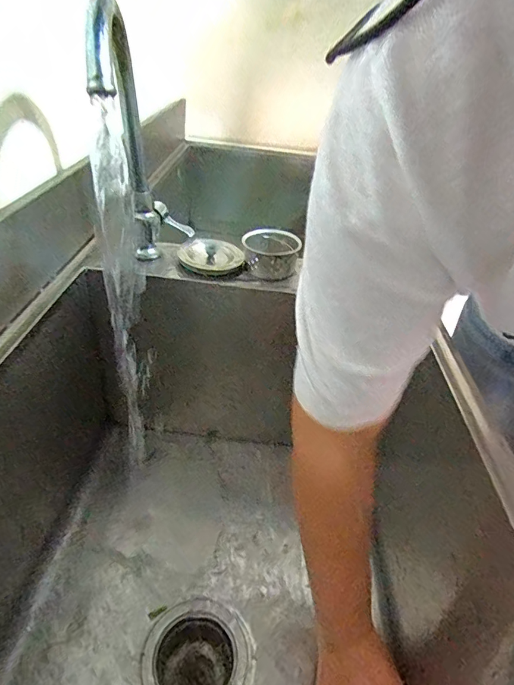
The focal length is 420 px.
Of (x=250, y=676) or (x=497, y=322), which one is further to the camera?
(x=250, y=676)

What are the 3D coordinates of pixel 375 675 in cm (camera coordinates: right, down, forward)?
(11.0, 31.1, 38.8)

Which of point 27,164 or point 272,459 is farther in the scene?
point 272,459

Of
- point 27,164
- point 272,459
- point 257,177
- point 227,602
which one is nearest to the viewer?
point 27,164

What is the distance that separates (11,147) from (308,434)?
1.246ft

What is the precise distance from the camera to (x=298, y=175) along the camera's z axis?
3.525ft

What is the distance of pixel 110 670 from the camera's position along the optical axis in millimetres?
419

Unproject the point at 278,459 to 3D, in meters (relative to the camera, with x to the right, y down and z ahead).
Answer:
(0.032, 0.178, 0.632)

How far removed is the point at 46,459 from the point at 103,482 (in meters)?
0.084

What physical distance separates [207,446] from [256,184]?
0.700m

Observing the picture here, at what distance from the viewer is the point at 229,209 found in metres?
1.047

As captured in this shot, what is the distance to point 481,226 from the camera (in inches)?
8.06

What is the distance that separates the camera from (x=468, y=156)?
18.9cm

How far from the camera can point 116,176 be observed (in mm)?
315

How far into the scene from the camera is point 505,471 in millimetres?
316

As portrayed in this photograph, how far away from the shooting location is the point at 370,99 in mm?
198

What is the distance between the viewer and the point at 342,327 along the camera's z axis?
0.275m

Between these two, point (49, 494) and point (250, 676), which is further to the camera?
point (49, 494)

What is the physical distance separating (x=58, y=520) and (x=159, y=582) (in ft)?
0.494

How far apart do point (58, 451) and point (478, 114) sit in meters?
0.561

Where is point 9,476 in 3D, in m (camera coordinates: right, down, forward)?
(-0.294, 0.160, 0.496)

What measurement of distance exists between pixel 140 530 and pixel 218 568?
11.3 centimetres

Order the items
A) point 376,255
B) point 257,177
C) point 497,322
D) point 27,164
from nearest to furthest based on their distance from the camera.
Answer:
point 376,255
point 497,322
point 27,164
point 257,177
